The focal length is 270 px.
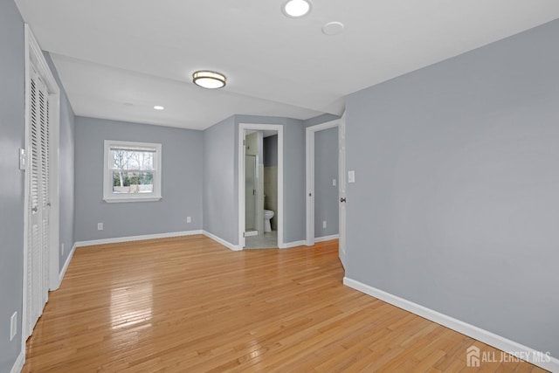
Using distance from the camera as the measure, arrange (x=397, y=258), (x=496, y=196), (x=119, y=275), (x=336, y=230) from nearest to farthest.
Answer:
(x=496, y=196)
(x=397, y=258)
(x=119, y=275)
(x=336, y=230)

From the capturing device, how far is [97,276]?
3.28 m

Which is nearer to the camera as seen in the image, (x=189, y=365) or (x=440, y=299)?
(x=189, y=365)

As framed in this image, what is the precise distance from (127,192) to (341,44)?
4.88 meters

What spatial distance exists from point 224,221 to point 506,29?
14.4ft

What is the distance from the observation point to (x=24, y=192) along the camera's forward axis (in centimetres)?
174

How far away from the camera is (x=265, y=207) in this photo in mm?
6797

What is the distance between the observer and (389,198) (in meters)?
2.65

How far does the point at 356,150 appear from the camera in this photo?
2.99 m

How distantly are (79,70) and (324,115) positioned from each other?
330cm

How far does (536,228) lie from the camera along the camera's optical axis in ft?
5.81

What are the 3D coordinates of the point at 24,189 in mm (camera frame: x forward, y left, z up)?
(1732, 1660, -23)

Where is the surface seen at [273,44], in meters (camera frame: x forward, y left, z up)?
(2.03, 0.04, 1.08)

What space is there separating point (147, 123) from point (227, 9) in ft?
14.2

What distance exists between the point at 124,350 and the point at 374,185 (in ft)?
8.36

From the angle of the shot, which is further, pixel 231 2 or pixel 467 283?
pixel 467 283

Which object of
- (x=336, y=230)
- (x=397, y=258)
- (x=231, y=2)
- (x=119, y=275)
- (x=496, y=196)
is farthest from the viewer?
(x=336, y=230)

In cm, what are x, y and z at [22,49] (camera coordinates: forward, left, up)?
(171, 165, 88)

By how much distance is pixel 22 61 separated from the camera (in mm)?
1687

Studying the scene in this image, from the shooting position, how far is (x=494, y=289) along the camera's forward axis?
1953mm

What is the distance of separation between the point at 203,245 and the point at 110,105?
2730mm

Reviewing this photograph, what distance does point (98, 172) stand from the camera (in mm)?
4914

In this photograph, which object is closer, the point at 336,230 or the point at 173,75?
the point at 173,75
